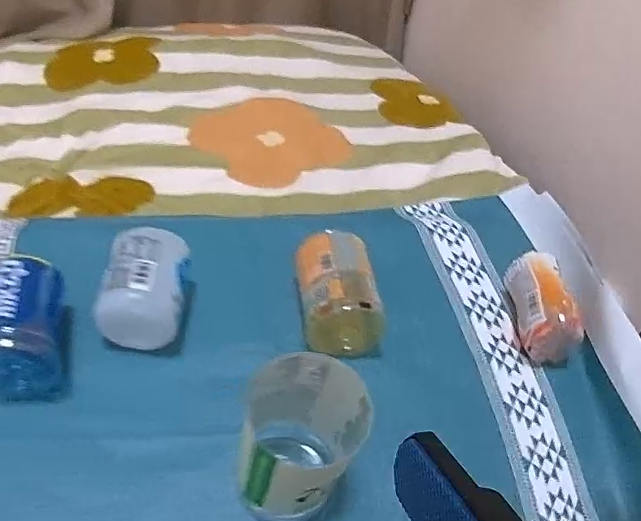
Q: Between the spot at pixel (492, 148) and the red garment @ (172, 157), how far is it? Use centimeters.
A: This photo doesn't show any red garment.
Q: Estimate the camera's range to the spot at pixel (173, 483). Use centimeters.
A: Maybe 28.5 centimetres.
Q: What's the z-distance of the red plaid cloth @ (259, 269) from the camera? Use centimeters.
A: I'd need a view that shows the red plaid cloth, and this one doesn't.
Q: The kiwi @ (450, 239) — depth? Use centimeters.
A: I'd need a view that shows the kiwi, and this one doesn't.
